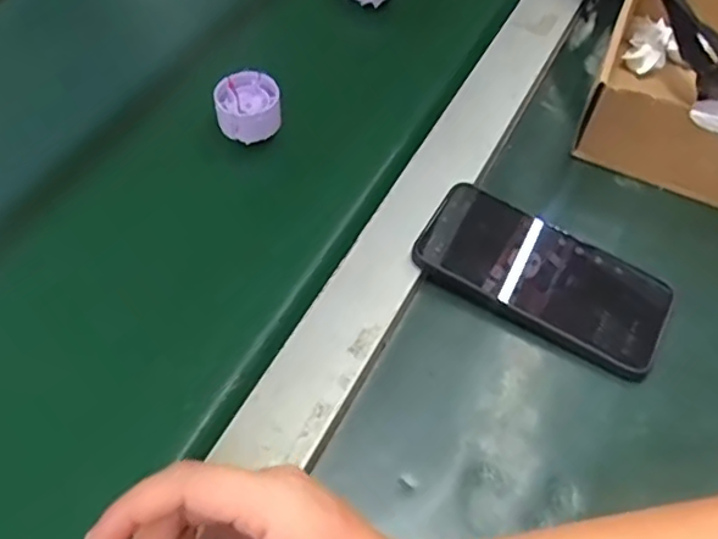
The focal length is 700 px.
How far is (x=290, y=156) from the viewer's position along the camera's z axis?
2.054ft

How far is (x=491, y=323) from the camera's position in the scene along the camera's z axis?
0.444m

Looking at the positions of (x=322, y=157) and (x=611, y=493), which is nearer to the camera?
(x=611, y=493)

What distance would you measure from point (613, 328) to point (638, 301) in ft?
0.091

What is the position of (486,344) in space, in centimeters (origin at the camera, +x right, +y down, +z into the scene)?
(8.1, 4.7, 43.8)

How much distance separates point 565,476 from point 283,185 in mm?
357

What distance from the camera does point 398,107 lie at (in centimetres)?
63.4

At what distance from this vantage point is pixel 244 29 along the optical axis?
1.968 ft

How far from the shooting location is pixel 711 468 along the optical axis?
39.9 centimetres

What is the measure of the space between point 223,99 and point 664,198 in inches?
12.86

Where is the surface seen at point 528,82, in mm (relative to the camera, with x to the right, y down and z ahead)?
(133, -147, 547)

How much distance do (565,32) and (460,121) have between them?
0.473 feet

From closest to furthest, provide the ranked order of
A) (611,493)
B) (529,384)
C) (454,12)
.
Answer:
(611,493), (529,384), (454,12)

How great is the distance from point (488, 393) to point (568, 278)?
9.6 centimetres

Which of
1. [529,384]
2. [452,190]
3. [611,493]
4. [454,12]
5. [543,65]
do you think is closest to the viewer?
[611,493]

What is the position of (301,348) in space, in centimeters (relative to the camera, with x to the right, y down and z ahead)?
(-3.5, 4.8, 42.1)

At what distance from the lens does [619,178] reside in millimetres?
516

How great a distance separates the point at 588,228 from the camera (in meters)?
0.480

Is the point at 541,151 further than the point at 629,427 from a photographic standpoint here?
Yes

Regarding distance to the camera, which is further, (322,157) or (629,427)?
(322,157)

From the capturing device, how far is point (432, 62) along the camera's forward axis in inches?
24.57

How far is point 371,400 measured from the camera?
40.8cm

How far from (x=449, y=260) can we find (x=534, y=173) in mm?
105
